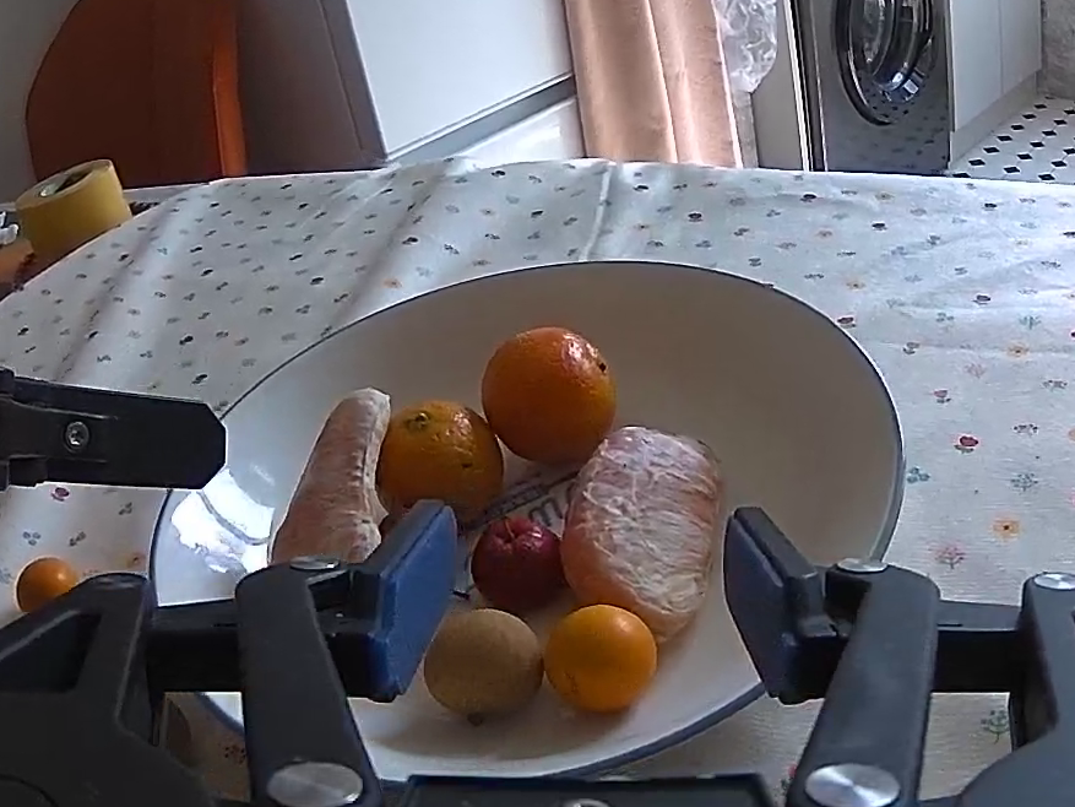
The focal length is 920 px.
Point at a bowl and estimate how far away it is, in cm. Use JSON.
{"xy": [726, 359], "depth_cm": 28.7}
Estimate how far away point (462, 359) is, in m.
0.318
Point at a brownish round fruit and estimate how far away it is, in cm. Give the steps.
Position in the image: (439, 454)
Opposite edges: (381, 450), (503, 468)
Apparent size = √((503 - 381)² + (468 - 450)²) = 123 px
Physical size ≈ 3.5 cm
Distance = focal length × physical size / apparent size = 920 × 3.5 / 123 = 26.2 cm
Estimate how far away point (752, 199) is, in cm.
44.7
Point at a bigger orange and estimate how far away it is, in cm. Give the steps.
Position in the image: (548, 382)
Opposite edges: (549, 328), (549, 464)
Apparent size = 464 - 328 = 136 px
Physical size ≈ 4.1 cm
Distance = focal length × physical size / apparent size = 920 × 4.1 / 136 = 27.7 cm
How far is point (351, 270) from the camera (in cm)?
45.5
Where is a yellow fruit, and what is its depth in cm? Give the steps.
Position in the image: (596, 653)
Opposite edges: (544, 658), (656, 658)
Apparent size = 656 - 544 = 112 px
Physical size ≈ 2.5 cm
Distance = focal length × physical size / apparent size = 920 × 2.5 / 112 = 20.5 cm
